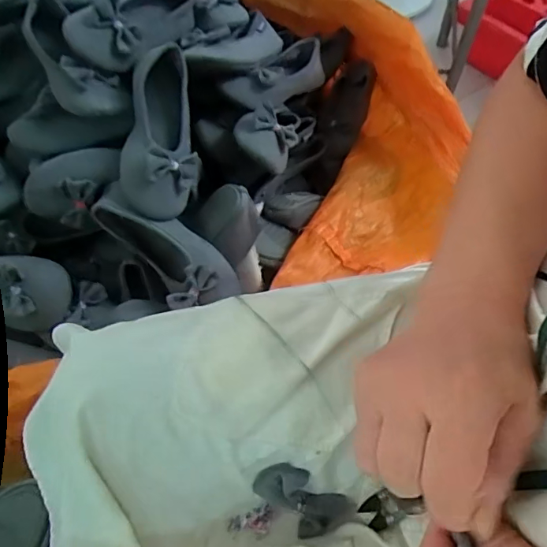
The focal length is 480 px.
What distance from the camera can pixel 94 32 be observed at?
66.0cm

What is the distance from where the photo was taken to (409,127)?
858mm

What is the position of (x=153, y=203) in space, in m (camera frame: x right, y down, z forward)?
(-0.159, -0.092, 0.639)

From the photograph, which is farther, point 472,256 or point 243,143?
point 243,143

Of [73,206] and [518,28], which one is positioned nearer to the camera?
[73,206]

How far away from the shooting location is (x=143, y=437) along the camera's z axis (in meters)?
0.347

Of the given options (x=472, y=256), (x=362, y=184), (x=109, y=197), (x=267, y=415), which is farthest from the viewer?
(x=362, y=184)

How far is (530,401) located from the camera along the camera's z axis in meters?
0.229

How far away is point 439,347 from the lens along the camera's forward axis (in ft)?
0.775

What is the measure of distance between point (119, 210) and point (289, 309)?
33.8 centimetres

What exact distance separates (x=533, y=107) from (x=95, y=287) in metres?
0.580

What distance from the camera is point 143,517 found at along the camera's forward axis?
1.204 ft

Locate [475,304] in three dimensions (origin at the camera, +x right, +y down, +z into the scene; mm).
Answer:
(106, 16, 253)

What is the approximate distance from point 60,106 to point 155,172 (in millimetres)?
189

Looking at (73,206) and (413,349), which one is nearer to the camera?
(413,349)

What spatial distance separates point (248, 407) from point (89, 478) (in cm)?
12.6

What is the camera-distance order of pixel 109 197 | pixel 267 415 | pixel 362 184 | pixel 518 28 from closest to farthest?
1. pixel 267 415
2. pixel 109 197
3. pixel 362 184
4. pixel 518 28

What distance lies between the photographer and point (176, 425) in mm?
347

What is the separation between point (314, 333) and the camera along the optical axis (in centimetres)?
36.9

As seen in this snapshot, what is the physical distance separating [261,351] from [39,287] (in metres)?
0.435

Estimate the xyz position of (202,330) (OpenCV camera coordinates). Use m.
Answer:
(-0.054, 0.044, 0.370)

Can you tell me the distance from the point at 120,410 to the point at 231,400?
8.0 cm

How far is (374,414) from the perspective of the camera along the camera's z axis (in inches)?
9.11
